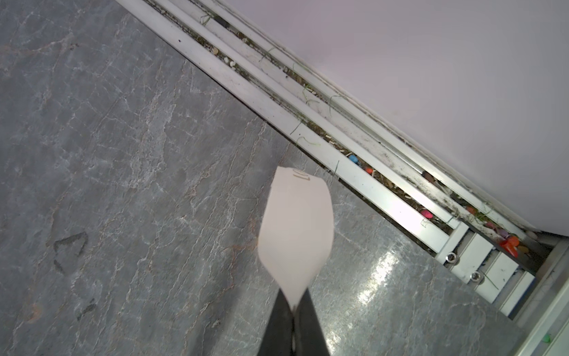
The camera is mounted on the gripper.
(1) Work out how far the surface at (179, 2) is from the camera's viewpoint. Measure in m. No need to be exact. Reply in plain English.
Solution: Around 0.27 m.
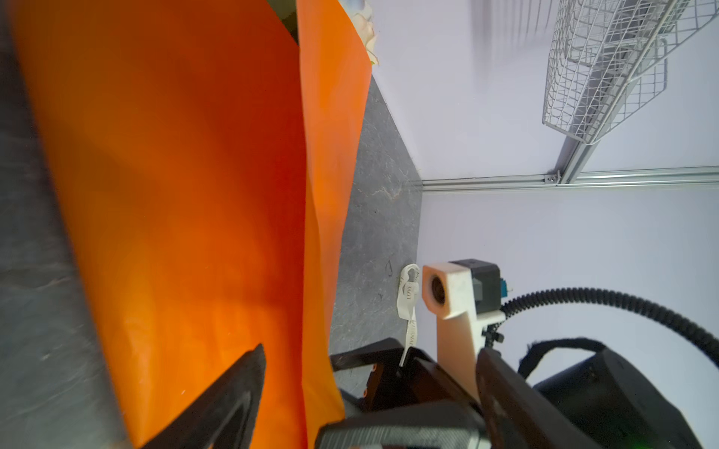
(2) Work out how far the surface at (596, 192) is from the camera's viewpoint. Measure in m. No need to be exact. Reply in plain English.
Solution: Around 0.68 m.
